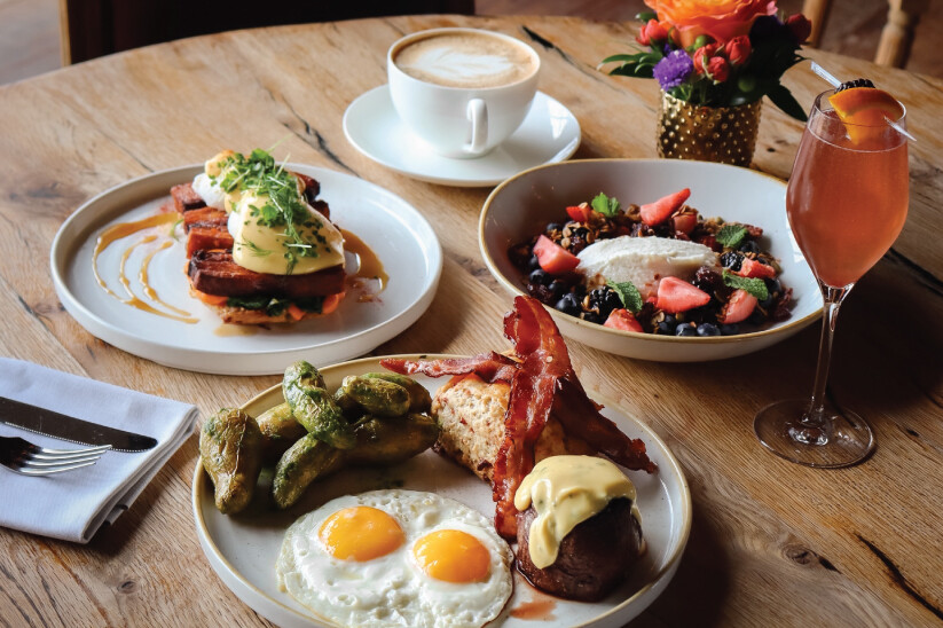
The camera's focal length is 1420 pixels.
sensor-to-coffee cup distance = 1.03 metres.
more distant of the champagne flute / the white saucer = The white saucer.
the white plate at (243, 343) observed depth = 0.87 metres.
